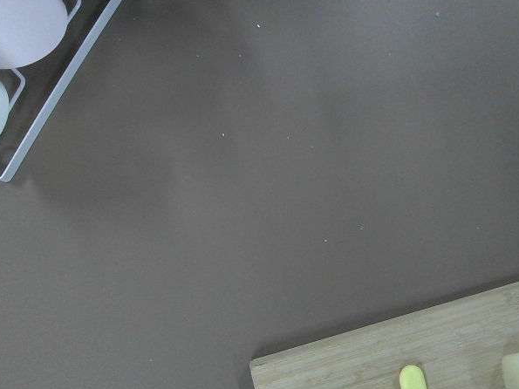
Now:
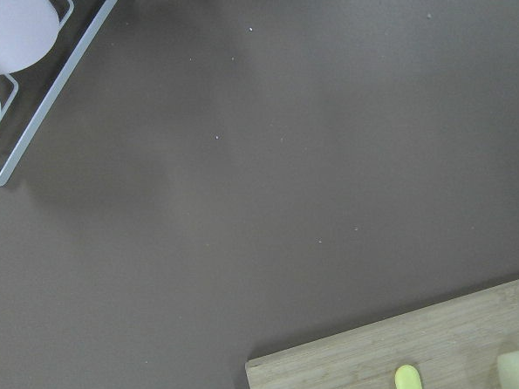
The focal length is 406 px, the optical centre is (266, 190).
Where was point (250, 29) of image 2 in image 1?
[258, 25]
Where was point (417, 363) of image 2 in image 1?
[422, 363]
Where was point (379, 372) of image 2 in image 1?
[384, 372]
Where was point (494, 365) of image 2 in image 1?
[498, 365]
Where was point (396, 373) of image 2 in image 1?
[401, 373]
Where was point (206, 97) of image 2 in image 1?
[213, 93]
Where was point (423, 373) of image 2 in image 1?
[428, 374]
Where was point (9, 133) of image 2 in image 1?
[15, 127]
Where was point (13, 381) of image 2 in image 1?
[17, 377]
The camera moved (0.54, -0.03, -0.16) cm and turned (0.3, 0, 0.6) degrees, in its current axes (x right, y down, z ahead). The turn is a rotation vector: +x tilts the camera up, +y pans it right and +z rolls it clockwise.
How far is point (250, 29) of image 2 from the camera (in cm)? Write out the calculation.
In image 1: (258, 25)
Lens distortion: small
Corrected for the turn = (258, 25) rotated by (-0.3, 0, -0.6) degrees = (256, 28)
Disparity in x = 256 - 250 = 6 px, too small to triangulate
Estimated depth ≈ 38.9 cm
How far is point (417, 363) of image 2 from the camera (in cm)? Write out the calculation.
In image 1: (422, 363)
Lens distortion: small
Corrected for the turn = (422, 363) rotated by (-0.3, 0, -0.6) degrees = (424, 364)
Disparity in x = 424 - 417 = 7 px, too small to triangulate
Estimated depth ≈ 35.0 cm
